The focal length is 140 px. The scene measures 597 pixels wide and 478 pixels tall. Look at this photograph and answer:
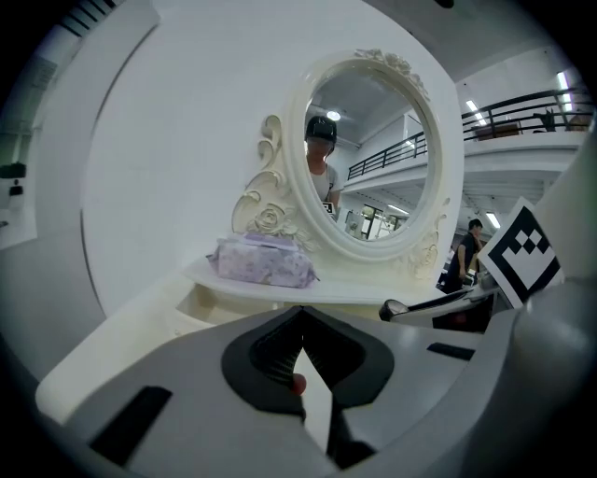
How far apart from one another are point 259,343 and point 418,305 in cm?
21.7

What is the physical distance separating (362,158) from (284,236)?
6.261 meters

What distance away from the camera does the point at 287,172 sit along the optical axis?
0.278 meters

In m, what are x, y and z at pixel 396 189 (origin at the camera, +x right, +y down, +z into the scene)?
(2.938, -1.458, 3.661)

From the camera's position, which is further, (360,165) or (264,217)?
(360,165)

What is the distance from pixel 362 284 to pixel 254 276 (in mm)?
254

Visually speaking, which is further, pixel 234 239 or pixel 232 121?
pixel 232 121

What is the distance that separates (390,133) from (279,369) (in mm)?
5964

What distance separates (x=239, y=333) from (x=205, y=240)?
342mm

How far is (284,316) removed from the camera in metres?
0.090

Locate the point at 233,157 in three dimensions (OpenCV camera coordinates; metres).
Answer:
(-0.160, -0.196, 0.296)

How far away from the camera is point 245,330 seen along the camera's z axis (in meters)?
0.070

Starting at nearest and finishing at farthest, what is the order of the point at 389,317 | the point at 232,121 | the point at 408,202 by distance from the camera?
the point at 389,317 < the point at 232,121 < the point at 408,202

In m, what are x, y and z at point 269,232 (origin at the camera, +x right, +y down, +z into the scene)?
(-0.064, -0.011, 0.292)

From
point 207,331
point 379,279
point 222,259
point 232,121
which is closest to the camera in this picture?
point 207,331

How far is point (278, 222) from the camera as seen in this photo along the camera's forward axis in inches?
11.57

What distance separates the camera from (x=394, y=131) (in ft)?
11.456

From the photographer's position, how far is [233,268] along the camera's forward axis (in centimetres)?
20.1

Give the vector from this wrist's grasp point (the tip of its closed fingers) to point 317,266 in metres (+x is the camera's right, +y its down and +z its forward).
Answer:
(0.037, 0.018, 0.237)

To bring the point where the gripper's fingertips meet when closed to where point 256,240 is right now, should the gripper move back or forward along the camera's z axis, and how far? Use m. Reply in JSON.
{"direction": "forward", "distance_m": 0.113}

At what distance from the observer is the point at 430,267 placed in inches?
15.31

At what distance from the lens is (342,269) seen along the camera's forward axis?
0.357 m

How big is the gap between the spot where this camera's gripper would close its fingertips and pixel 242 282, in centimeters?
14.0

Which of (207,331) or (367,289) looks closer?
(207,331)

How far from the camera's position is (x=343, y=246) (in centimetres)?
32.7

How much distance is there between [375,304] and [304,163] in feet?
1.082

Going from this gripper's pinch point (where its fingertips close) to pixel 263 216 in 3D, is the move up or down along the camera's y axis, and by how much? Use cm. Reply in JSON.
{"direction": "up", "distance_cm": 9.9}
